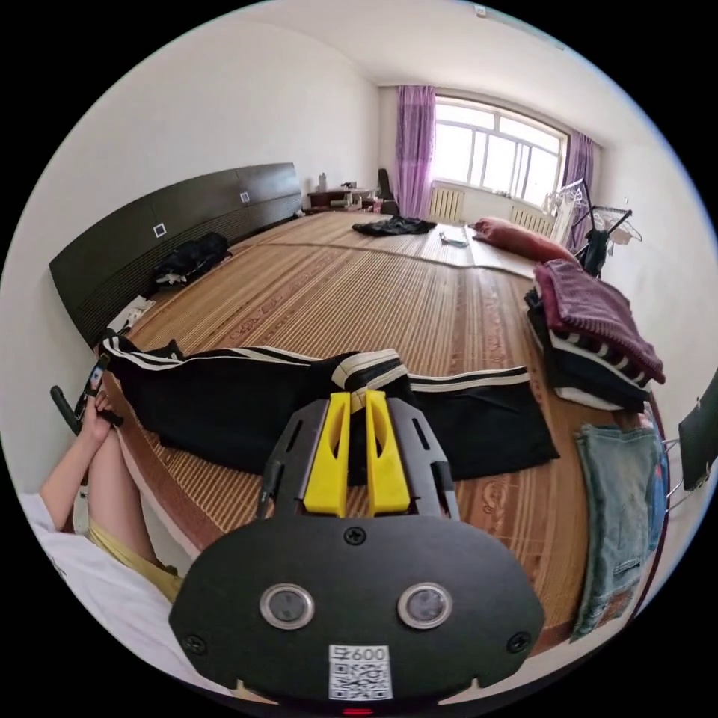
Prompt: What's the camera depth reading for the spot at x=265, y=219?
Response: 1562 millimetres

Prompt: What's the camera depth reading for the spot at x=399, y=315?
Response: 560 millimetres

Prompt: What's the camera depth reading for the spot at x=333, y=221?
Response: 1422 millimetres

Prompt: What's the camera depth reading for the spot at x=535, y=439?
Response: 279 millimetres

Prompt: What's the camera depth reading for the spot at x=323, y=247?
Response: 952 millimetres

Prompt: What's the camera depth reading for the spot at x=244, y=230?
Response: 1433 millimetres

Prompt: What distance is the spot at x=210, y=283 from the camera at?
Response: 796 millimetres

